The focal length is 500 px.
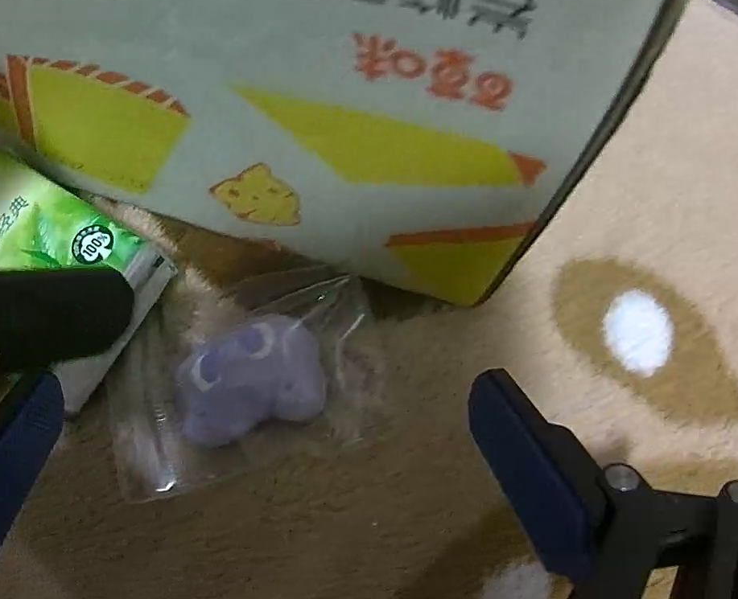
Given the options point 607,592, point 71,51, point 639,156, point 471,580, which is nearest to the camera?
point 607,592

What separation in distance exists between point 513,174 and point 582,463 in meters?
0.054

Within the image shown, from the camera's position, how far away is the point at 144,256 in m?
0.114

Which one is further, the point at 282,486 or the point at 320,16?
the point at 282,486

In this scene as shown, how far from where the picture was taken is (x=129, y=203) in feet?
0.463

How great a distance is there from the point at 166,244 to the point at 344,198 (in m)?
0.069

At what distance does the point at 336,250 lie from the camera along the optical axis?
130mm

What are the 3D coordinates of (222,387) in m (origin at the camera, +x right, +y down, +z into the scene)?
(-0.036, 0.023, 0.121)

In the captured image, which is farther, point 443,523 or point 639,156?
point 639,156

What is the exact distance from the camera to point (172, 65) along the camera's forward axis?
7.7 centimetres

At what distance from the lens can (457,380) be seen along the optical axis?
13.6 cm

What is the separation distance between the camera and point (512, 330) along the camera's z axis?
14.3cm

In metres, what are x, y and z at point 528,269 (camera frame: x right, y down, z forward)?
(0.050, -0.008, 0.151)

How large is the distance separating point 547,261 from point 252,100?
108 millimetres

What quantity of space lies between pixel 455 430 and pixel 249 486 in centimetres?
5.6

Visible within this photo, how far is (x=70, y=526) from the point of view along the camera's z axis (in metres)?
0.110

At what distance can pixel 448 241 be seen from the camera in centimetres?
11.2

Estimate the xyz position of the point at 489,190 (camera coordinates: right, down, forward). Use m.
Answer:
(0.023, -0.020, 0.091)

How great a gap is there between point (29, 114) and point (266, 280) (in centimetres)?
8.4

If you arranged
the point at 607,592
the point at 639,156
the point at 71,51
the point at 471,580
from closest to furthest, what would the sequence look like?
the point at 607,592
the point at 71,51
the point at 471,580
the point at 639,156

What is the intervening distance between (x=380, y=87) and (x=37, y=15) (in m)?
0.068

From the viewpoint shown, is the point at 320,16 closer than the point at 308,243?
Yes

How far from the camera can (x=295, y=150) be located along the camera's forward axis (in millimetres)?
94
